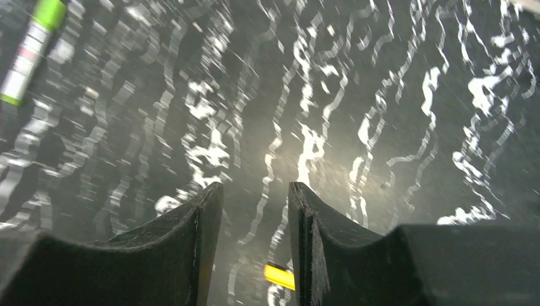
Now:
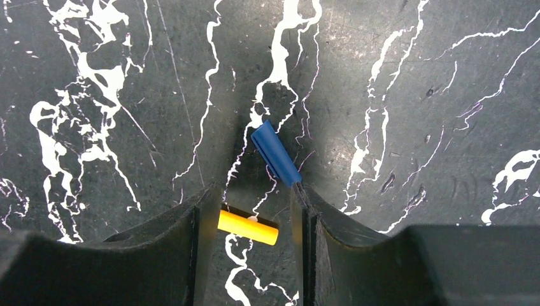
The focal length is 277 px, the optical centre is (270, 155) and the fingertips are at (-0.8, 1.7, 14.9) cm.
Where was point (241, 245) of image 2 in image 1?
[280, 297]
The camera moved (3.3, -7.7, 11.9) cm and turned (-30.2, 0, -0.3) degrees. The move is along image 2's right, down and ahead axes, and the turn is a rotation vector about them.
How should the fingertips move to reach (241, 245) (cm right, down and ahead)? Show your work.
Match in image 1: (280, 297)
Lens distortion: small
Without the rotation = (280, 297) rotated by (30.2, 0, 0.3) degrees = (279, 140)
Disparity in y = 140 - 245 = -105 px
Pixels from centre = 140 - 155 = -15 px
Depth = (focal length * move down - pixels from centre * move ahead) / disparity = (277 * (-7.7) - (-15) * 11.9) / (-105) = (-2132.9 - (-178.5)) / (-105) = -1954.4 / (-105) = 18.6 cm
Right of the camera = (x - centre x) * depth / focal length = (241 - 270) * 18.6 / 277 = -1.9 cm
Down from the camera = (y - centre y) * depth / focal length = (245 - 155) * 18.6 / 277 = 6.0 cm
Offset = (right, down, depth) - fingertips = (-1.9, 6.0, 18.6) - (-0.8, 1.7, 14.9) = (-1.1, 4.3, 3.7) cm
Would closing now pinch that exact spot? no
